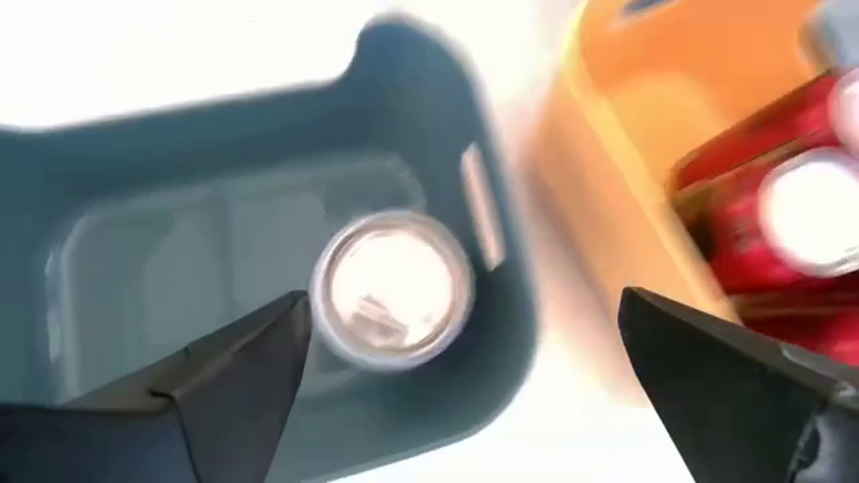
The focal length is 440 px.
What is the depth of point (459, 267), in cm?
17.0
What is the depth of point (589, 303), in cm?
30.1
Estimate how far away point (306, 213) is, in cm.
29.5
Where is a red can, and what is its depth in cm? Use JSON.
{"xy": [783, 216], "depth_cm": 18.8}
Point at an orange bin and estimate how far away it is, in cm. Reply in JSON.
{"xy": [675, 67], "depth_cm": 32.2}
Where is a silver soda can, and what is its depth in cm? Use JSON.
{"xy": [392, 282], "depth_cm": 16.3}
